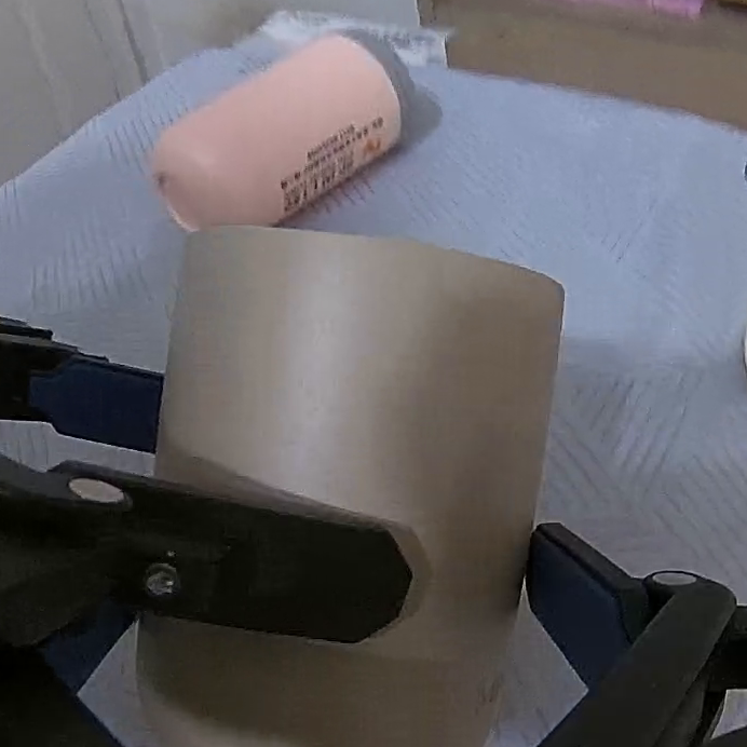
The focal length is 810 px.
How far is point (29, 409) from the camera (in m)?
0.177
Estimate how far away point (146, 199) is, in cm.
38.4
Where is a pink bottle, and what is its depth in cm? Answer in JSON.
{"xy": [313, 119], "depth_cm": 31.6}
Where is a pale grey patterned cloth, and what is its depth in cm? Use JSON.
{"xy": [666, 221], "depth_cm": 30.0}
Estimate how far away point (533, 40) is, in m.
0.649
